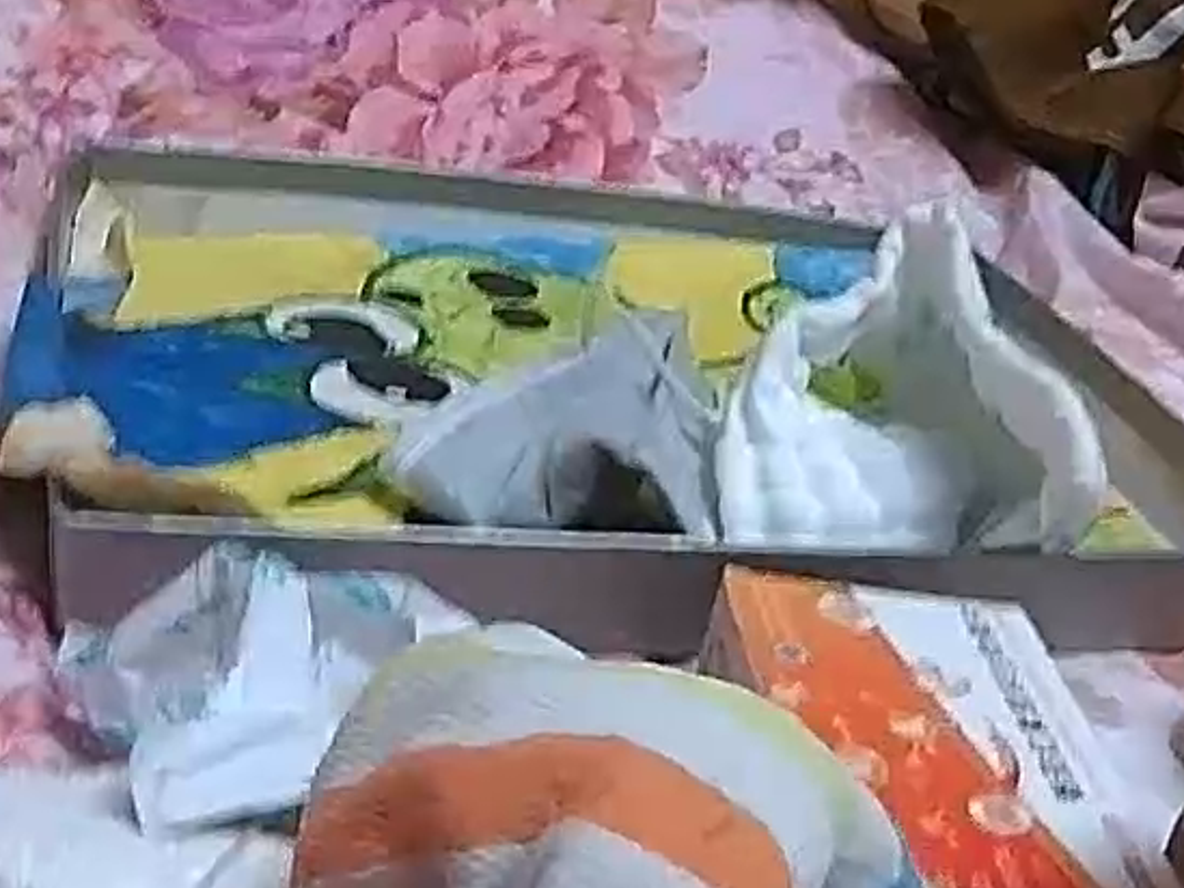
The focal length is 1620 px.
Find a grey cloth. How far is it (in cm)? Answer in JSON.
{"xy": [555, 434], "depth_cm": 41.0}
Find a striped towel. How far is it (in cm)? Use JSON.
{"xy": [598, 833], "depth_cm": 12.8}
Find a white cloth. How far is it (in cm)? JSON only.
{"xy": [921, 401], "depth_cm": 41.4}
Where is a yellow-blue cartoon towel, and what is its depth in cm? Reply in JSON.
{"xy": [253, 358], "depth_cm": 48.6}
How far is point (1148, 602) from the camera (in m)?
0.433
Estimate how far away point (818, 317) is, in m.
0.419
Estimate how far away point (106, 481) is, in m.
0.336
